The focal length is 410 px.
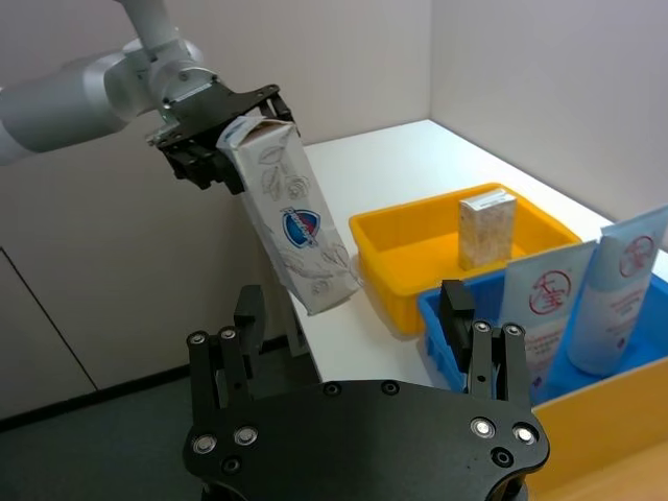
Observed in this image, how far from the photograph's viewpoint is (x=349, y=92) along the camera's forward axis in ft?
3.273

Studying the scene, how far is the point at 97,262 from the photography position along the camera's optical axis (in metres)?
1.031

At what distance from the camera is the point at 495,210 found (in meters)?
0.493

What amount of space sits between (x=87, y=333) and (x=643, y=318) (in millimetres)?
1257

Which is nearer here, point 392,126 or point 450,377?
point 450,377

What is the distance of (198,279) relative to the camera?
44.85 inches

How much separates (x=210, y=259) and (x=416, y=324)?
2.549ft

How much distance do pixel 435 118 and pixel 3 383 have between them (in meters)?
1.402

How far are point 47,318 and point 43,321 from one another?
0.016m

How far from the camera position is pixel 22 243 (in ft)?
3.128

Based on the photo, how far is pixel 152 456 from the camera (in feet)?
3.667

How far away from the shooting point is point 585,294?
14.11 inches

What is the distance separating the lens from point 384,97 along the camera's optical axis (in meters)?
1.026

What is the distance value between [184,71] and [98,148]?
0.693 m

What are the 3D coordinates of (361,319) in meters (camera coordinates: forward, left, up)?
(0.525, -0.033, -0.091)

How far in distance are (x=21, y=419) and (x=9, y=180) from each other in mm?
812

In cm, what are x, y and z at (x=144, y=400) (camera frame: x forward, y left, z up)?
(127.2, 59.8, -47.5)

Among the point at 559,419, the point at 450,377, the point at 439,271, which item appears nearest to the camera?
the point at 559,419

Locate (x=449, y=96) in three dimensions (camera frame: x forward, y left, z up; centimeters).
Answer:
(93.0, -25.8, 34.7)

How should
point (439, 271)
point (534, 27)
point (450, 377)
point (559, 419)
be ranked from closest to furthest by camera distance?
point (559, 419), point (450, 377), point (439, 271), point (534, 27)

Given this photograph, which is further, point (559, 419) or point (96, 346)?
point (96, 346)

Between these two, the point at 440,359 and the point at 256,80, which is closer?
the point at 440,359

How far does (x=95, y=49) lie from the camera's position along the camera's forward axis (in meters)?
0.805
